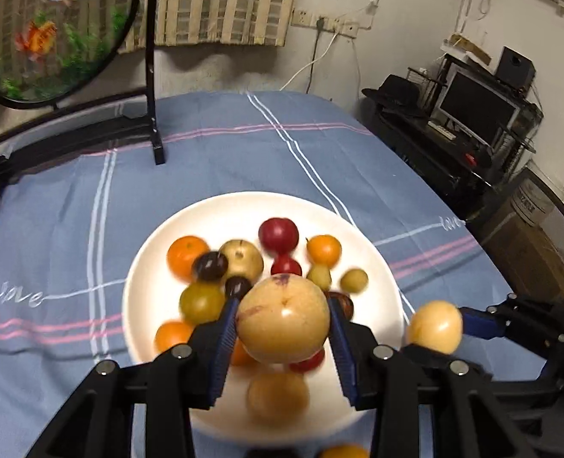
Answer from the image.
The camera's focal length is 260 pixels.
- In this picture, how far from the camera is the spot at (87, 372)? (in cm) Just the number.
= 16.0
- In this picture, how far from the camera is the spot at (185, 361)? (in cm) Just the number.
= 7.0
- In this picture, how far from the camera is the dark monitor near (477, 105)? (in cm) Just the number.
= 96.2
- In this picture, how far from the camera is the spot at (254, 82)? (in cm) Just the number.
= 99.9
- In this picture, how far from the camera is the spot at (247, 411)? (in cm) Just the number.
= 16.4
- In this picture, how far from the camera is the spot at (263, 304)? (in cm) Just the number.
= 10.1
